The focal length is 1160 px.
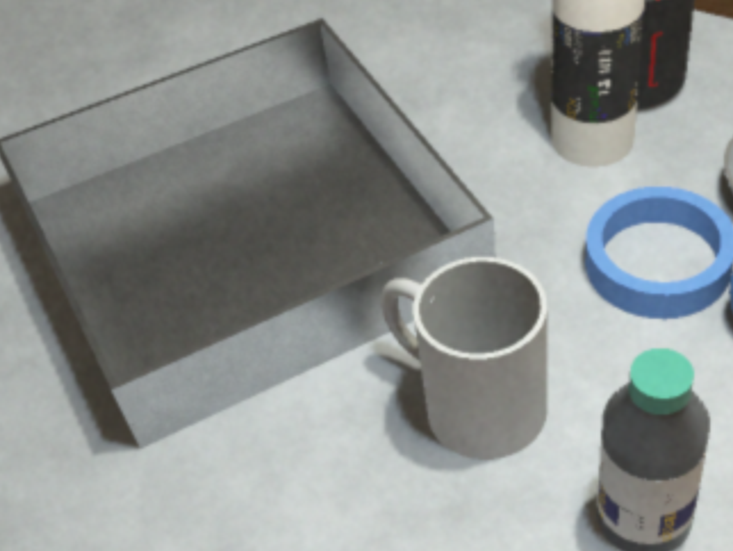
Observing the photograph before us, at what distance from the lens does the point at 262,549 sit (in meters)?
0.65

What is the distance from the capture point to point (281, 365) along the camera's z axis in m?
0.71

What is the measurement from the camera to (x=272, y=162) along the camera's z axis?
86.0 centimetres

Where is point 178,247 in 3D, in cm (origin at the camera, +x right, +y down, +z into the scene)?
(-12.7, -1.9, 81.3)

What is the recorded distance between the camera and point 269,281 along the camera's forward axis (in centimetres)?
78.1

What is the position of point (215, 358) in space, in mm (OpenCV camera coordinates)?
(-87, 49, 684)

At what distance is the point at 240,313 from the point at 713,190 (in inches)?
13.15

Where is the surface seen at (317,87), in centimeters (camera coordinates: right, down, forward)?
(-3.7, -14.3, 91.1)

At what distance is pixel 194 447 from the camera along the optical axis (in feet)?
2.30

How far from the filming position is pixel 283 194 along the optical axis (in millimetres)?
836

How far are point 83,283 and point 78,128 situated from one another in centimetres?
11.5

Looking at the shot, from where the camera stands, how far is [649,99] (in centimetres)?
84.5

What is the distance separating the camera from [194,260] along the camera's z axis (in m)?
0.80

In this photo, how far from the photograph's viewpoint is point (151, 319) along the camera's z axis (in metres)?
0.77
